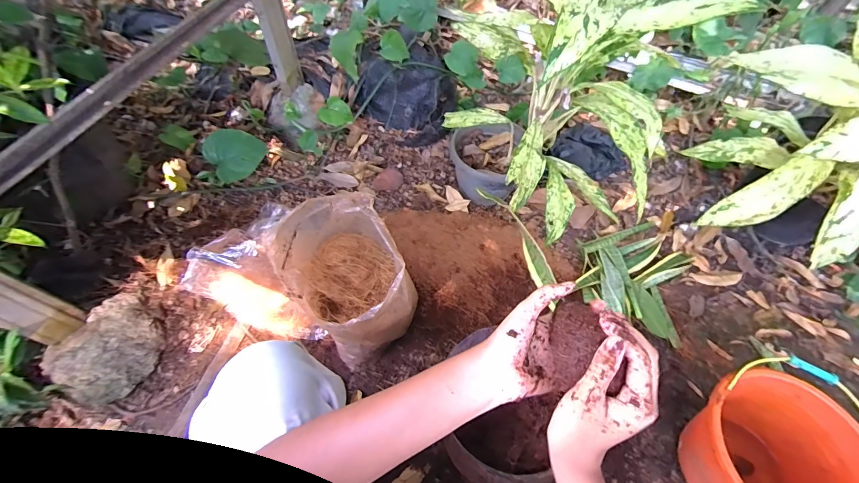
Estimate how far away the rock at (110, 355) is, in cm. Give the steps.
Endpoints: (61, 391), (154, 314)
Physical size ≈ 25.8 cm
Size in the image = √((154 - 61)² + (391 - 314)²) = 121 px
Focal length ≈ 380 px
Depth = focal length × physical size / size in the image = 380 × 25.8 / 121 = 81.0 cm
